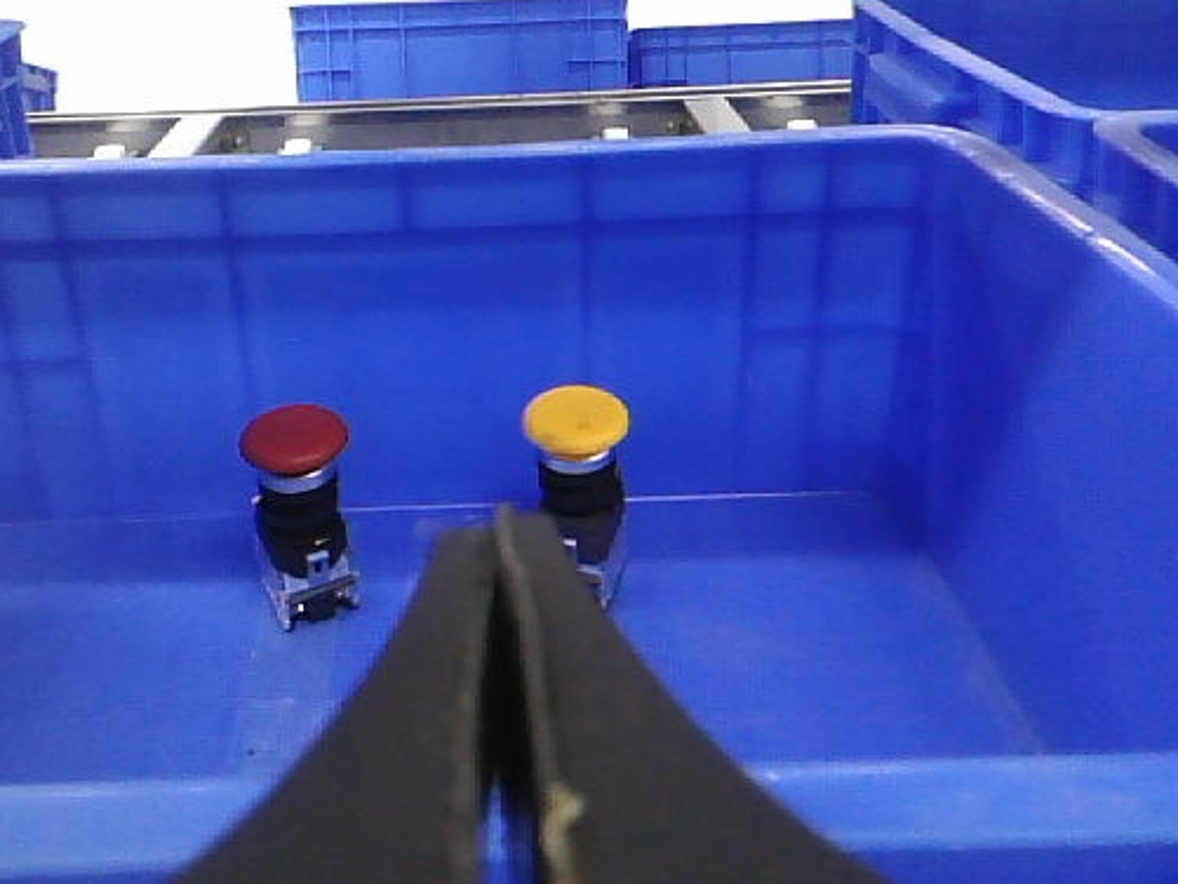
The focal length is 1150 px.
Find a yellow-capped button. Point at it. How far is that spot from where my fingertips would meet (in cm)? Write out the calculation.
Where the fingertips would meet: at (504, 610), depth ≈ 11.7 cm
Yellow-capped button: at (572, 424), depth ≈ 41.3 cm
Ahead = object depth − fingertip depth = 41.3 − 11.7 = 29.6 cm
Right of the fingertips ≈ 3.2 cm
Down from the fingertips ≈ 1.5 cm
Total distance = √(ahead² + right² + down²) = √(29.6² + 3.2² + 1.5²) = 29.8 cm
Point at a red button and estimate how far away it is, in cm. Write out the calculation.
Location: (290, 438)
Edge pixels: (241, 440), (346, 440)
Size in the image = 346 − 241 = 105 px
Physical size ≈ 3.8 cm
Distance = focal length × physical size ÷ size in the image = 1150 × 3.8 ÷ 105 = 41.6 cm
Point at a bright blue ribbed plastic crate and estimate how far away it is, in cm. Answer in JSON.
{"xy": [760, 50], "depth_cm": 183.6}
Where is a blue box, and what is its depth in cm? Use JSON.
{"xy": [929, 459], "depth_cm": 45.6}
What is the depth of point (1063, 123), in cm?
46.4
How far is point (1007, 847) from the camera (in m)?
0.154
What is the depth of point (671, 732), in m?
0.076
